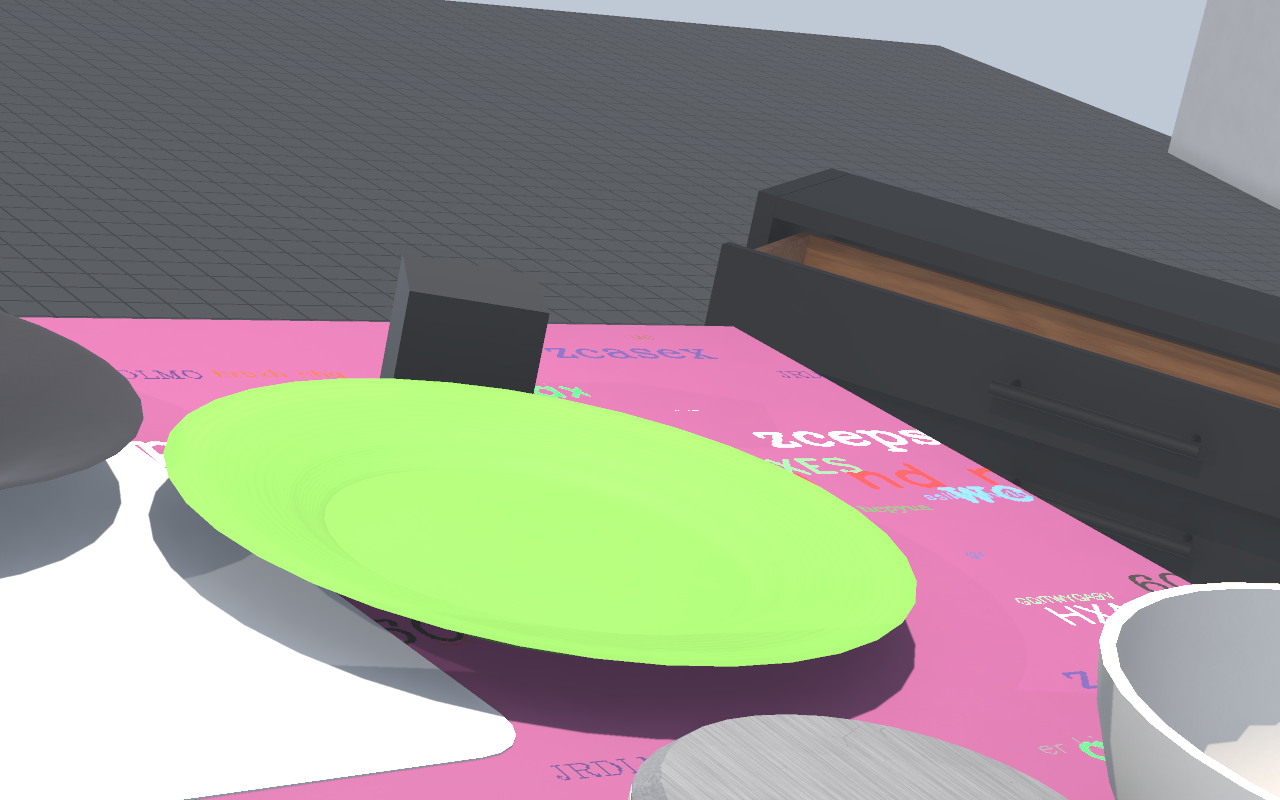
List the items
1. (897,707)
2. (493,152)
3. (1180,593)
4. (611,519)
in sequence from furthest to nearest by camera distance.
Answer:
1. (493,152)
2. (611,519)
3. (897,707)
4. (1180,593)

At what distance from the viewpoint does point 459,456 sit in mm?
679

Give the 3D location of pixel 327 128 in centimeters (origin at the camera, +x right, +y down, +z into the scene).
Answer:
(-49.7, -43.2, 447.7)

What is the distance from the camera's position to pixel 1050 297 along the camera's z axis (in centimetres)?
217.7

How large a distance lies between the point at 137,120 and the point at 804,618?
3.77 meters

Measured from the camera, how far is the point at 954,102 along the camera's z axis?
5.95m

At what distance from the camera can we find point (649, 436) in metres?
0.70

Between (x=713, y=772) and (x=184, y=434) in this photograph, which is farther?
(x=184, y=434)

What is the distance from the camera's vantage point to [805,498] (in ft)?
2.23

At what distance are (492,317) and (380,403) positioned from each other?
0.04 m

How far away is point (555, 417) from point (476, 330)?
3.0cm

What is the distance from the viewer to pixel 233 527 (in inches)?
22.89

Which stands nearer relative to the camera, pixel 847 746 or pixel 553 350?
pixel 847 746

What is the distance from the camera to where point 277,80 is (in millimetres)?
4756

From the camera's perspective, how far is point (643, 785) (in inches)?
17.92

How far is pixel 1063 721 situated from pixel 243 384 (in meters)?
0.23

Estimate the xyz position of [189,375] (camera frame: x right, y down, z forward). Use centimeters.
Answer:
(-11.5, -0.6, 71.8)
